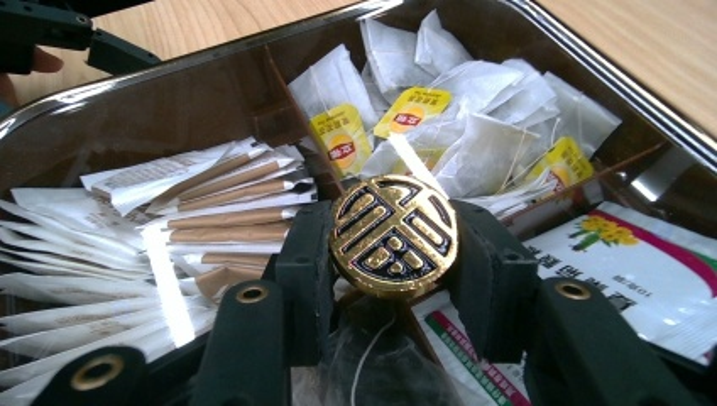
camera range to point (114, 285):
12 centimetres.
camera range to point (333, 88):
17 centimetres.
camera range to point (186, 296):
11 centimetres.
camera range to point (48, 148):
15 centimetres.
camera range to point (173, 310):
11 centimetres.
